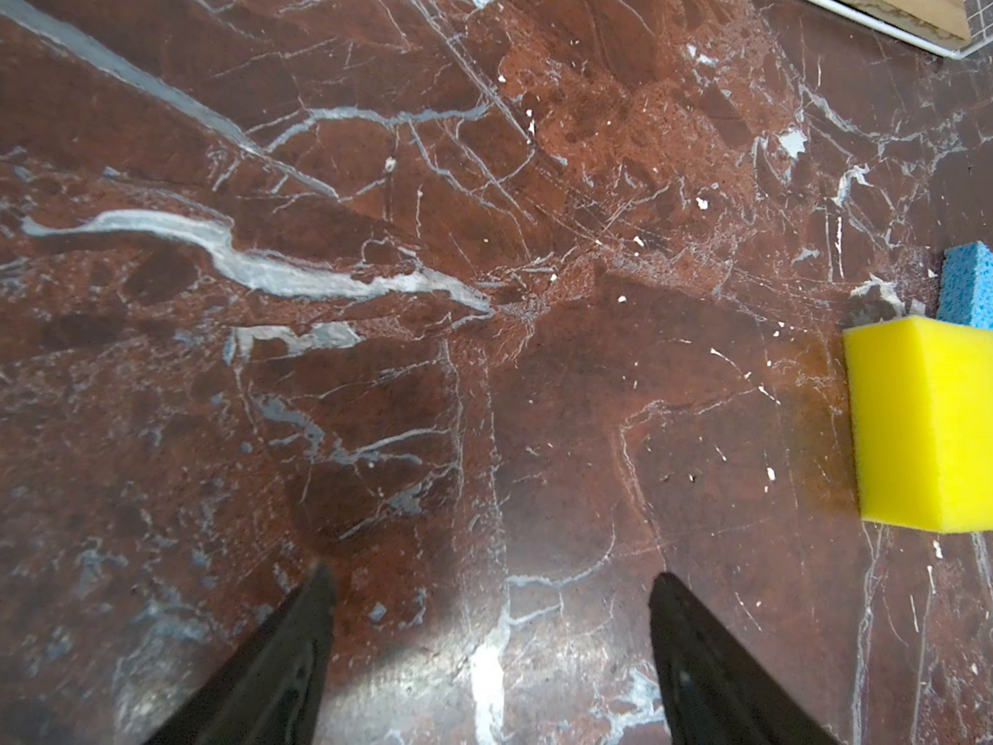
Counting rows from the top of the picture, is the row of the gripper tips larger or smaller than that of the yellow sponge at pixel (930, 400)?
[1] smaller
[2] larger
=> [2] larger
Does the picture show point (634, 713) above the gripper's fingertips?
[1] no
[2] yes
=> [1] no
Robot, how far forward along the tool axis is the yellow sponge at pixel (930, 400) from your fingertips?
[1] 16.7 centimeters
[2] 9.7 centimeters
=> [2] 9.7 centimeters
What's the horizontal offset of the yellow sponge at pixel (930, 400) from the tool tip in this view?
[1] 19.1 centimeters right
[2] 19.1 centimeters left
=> [1] 19.1 centimeters right
